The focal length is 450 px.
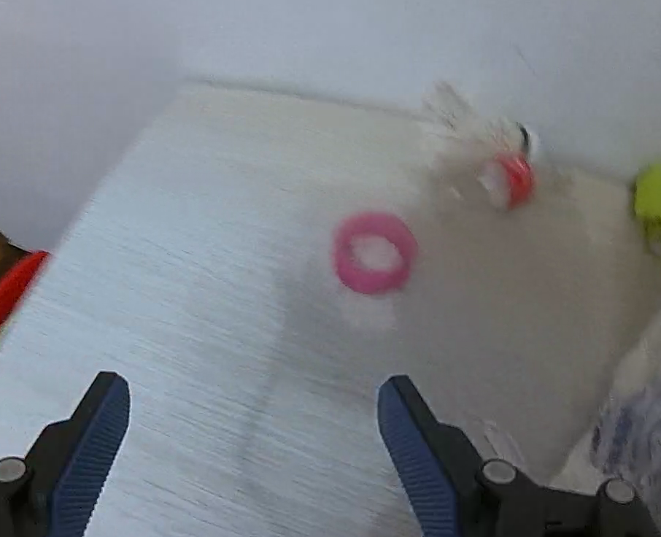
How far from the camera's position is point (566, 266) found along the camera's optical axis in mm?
240

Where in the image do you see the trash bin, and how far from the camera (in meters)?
(6,297), 0.549 meters

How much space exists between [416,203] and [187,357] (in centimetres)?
15.6

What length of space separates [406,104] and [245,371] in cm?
20.5

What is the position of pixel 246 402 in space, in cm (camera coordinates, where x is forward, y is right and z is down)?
(20.7, -3.9, 6.5)

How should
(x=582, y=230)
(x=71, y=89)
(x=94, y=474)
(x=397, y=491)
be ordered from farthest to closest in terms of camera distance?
(x=71, y=89)
(x=582, y=230)
(x=397, y=491)
(x=94, y=474)

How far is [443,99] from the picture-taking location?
27.3 cm

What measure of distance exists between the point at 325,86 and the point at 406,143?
72 millimetres

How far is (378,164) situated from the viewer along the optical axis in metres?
0.277

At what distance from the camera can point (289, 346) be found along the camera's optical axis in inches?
8.72

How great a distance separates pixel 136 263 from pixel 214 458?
0.399 feet

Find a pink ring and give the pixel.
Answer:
(376,252)

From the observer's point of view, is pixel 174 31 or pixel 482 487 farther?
pixel 174 31

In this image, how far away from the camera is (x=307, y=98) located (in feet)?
1.016

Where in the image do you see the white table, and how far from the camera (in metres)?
(196, 349), 0.220 metres

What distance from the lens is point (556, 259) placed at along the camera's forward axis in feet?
0.795

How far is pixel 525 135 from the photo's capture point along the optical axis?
264mm

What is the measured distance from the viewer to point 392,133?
0.290 meters

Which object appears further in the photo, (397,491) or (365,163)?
(365,163)

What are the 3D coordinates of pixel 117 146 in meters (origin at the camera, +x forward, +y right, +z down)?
(0.445, -0.234, -0.138)
